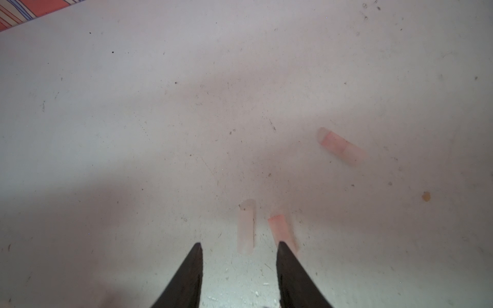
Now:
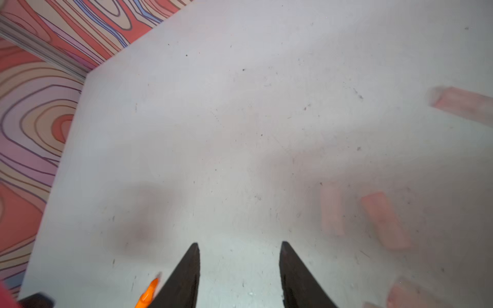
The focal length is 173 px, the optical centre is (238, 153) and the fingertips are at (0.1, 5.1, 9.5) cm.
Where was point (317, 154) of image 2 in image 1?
[238, 177]
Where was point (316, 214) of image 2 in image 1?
[233, 234]
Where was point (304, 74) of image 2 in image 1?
[231, 99]
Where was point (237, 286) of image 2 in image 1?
out of view
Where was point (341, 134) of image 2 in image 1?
[257, 161]
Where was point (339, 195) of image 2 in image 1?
[253, 216]
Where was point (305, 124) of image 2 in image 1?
[229, 148]
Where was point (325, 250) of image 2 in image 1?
[239, 265]
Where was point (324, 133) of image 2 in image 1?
[244, 158]
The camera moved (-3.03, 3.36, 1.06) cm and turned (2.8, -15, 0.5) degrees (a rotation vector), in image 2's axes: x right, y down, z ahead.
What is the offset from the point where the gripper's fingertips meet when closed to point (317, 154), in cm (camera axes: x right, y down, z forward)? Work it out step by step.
In image 1: (238, 177)
Lens distortion: small
Corrected for the turn = (238, 177) rotated by (-2.8, 15, -0.5) degrees = (285, 187)
Parallax in y = 187 − 154 = 33 px
Pixels from centre = 187 − 153 = 34 px
Depth = (focal length × move down − pixels from centre × move ahead) / parallax = (173 × 3.36 − 34 × 1.06) / 33 = (581.28 − 36.04) / 33 = 545.24 / 33 = 16.5 cm
Right of the camera = (x − centre x) × depth / focal length = (317 − 238) × 16.5 / 173 = 7.5 cm
Down from the camera = (y − centre y) × depth / focal length = (154 − 153) × 16.5 / 173 = 0.1 cm
Offset = (right, down, depth) − fingertips = (7.5, 0.1, 16.5) − (0.1, 5.1, 9.5) = (7.4, -5.0, 7.0) cm
Between the fingers? no
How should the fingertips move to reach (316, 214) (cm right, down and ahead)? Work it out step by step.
In image 1: (233, 234)
Lens distortion: small
Corrected for the turn = (233, 234) rotated by (-2.8, 15, -0.5) degrees = (280, 247)
Parallax in x = 280 − 316 = -36 px
Pixels from centre = 280 − 238 = 42 px
Depth = (focal length × move right − pixels from centre × move ahead) / parallax = (173 × (-3.03) − 42 × 1.06) / (-36) = (-524.19 − 44.52) / (-36) = -568.71 / (-36) = 15.8 cm
Right of the camera ≈ 7.2 cm
Down from the camera ≈ 5.2 cm
Offset = (right, down, depth) − fingertips = (7.2, 5.2, 15.8) − (0.1, 5.1, 9.5) = (7.1, 0.1, 6.3) cm
Between the fingers? no
